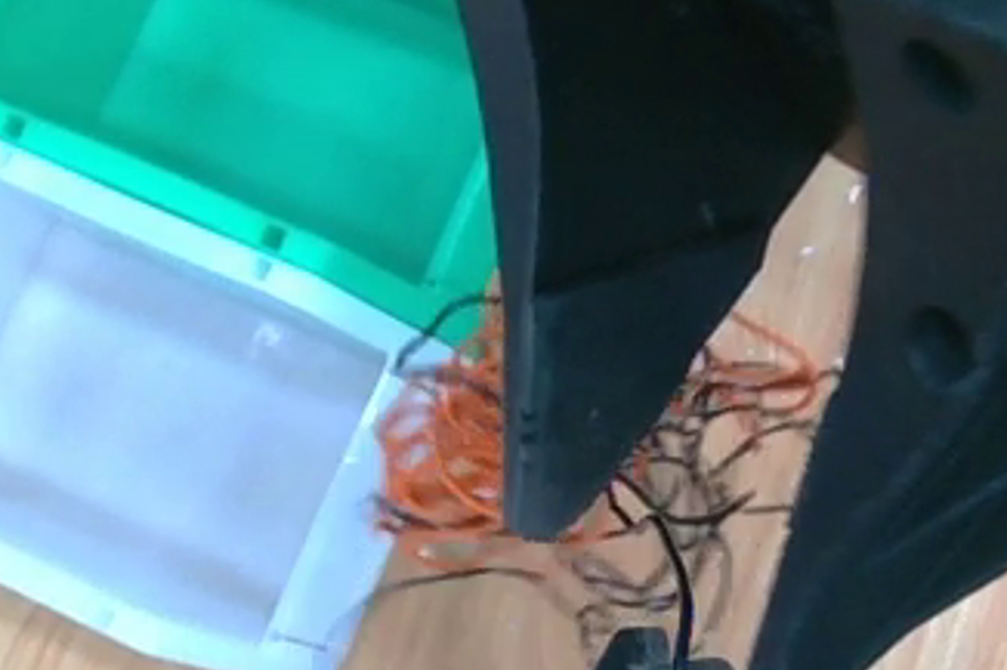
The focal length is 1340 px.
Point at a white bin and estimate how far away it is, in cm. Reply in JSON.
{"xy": [81, 393], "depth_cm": 47.2}
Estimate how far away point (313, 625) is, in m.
0.423
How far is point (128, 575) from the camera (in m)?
0.430
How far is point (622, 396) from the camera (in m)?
0.208
